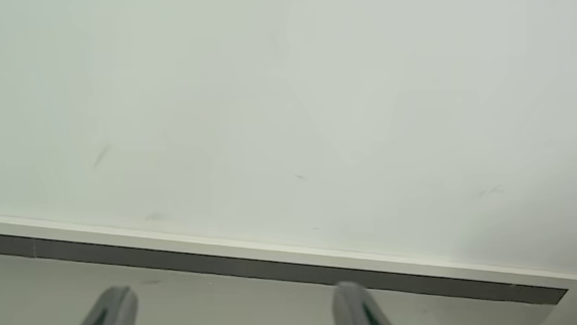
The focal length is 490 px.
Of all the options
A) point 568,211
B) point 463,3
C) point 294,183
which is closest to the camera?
point 463,3

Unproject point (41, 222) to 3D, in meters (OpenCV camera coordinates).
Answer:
(-0.376, 0.087, 0.707)

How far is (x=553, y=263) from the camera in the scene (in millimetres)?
894

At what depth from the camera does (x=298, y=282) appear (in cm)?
83.1

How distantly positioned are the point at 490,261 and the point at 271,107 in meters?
0.480

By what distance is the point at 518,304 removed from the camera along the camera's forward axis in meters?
0.917

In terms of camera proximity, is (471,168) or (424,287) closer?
(471,168)

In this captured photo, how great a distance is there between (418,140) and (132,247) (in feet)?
1.485

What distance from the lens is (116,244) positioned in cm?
73.3

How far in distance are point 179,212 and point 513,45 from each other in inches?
19.57

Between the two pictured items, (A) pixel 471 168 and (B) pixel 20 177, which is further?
(A) pixel 471 168

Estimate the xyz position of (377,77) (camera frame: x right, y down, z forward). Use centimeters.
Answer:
(11.2, -10.5, 68.5)

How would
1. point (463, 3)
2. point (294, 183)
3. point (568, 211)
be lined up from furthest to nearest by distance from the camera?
point (568, 211), point (294, 183), point (463, 3)

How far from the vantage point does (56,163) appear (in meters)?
0.670

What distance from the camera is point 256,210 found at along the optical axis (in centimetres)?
75.6

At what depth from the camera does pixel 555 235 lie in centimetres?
86.3

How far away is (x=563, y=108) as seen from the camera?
746mm

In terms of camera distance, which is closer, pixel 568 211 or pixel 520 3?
pixel 520 3

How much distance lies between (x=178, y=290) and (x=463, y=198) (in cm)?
46.7

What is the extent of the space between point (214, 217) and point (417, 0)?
0.391 meters

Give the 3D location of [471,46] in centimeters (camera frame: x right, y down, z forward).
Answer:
(22.7, -14.0, 68.3)

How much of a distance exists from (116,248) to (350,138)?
395mm

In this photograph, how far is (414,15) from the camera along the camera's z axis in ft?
2.146
